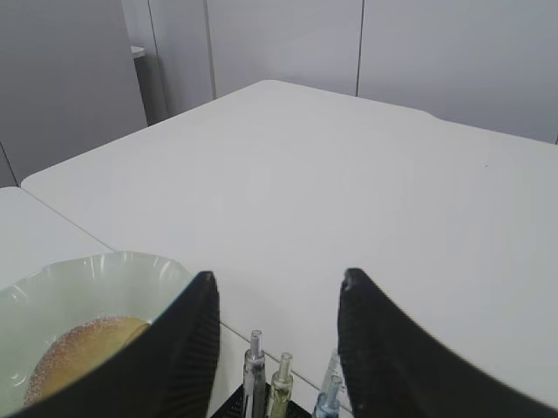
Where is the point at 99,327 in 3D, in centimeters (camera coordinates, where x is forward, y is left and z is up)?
(33.1, 13.9, -10.4)

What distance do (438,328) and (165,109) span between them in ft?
4.480

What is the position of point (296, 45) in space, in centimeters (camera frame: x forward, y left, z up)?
(101.4, -3.7, 34.6)

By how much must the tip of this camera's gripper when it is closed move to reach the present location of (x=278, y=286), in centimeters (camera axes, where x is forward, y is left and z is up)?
(32.5, 0.1, -7.4)

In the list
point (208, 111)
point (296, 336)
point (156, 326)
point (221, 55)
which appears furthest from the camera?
point (221, 55)

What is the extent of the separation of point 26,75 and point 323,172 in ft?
2.899

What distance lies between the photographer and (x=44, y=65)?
112.2 cm

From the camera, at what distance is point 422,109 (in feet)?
2.923

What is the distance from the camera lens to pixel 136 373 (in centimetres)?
7.2

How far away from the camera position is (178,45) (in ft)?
4.382

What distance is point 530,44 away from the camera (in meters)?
0.723

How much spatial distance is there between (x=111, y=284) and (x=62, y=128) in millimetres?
958

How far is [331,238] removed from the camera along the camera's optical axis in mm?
511

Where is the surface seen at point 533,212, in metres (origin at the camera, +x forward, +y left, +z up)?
(0.535, -0.313, -0.025)

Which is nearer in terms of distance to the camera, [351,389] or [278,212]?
[351,389]

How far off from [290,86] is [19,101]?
27.55 inches

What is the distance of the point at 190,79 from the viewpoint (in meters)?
1.368

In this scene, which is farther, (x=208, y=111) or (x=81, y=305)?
(x=208, y=111)

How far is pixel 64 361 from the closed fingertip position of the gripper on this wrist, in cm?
25.3

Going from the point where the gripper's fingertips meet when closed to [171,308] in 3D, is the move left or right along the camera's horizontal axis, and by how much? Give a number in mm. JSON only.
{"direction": "left", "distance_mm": 23}

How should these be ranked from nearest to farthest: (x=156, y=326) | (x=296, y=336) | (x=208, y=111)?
(x=156, y=326) → (x=296, y=336) → (x=208, y=111)

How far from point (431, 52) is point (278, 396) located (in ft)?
2.542

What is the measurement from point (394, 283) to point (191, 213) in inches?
10.87

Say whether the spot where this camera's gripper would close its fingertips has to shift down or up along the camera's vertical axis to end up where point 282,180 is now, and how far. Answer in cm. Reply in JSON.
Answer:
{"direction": "up", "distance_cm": 4.2}

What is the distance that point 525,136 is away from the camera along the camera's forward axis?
78.8 centimetres

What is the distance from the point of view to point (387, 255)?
0.480 m

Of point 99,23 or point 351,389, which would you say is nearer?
point 351,389
